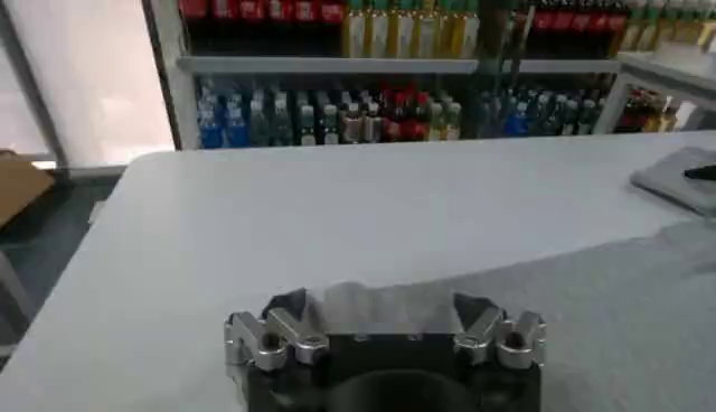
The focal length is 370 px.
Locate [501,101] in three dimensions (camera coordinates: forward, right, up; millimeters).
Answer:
(1180, 458, 351)

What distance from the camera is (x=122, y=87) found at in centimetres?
153.3

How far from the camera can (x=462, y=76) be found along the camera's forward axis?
1.278 m

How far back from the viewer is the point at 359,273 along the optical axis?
0.257 metres

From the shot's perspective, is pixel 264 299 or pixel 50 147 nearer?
pixel 264 299

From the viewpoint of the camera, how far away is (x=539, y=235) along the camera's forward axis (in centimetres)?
30.6

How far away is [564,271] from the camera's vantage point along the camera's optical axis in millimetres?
270

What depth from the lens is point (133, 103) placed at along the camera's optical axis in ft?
5.176

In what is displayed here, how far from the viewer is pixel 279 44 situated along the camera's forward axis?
104.8 cm

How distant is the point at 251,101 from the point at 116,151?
921 millimetres

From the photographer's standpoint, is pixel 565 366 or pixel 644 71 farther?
pixel 644 71

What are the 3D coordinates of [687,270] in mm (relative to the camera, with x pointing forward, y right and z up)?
(280, 251, -46)

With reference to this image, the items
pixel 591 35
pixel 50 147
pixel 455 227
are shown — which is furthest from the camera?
pixel 50 147

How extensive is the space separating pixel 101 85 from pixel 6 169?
1.537 feet

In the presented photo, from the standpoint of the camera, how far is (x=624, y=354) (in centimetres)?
21.4

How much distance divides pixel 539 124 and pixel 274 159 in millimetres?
1263

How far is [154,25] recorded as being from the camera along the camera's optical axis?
85.2cm

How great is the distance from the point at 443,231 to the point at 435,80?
1175 millimetres

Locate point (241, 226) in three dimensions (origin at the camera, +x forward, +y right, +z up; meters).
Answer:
(0.292, -0.093, -0.013)

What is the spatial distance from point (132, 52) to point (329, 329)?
66.89 inches

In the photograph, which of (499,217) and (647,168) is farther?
(647,168)

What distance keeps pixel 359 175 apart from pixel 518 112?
1143 millimetres

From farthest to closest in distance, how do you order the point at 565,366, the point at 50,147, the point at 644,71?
1. the point at 50,147
2. the point at 644,71
3. the point at 565,366
